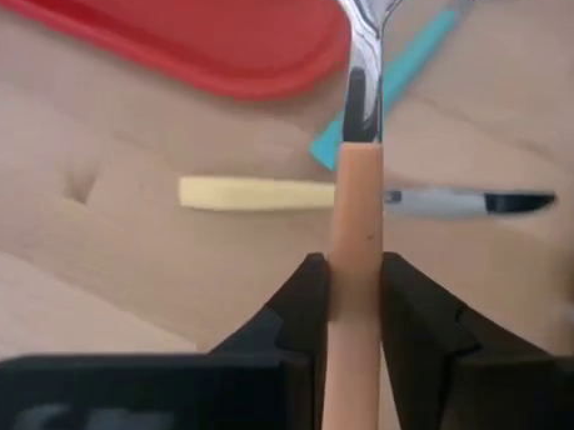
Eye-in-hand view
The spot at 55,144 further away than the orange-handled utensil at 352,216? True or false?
True
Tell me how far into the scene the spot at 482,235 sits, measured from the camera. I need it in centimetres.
23.1 centimetres from the camera.
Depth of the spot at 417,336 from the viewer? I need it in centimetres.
Looks like 7.2 centimetres.
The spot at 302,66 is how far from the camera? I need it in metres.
The camera is 0.232 metres from the spot at 302,66.
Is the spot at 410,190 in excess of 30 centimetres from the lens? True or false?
False
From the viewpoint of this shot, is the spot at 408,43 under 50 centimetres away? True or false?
True
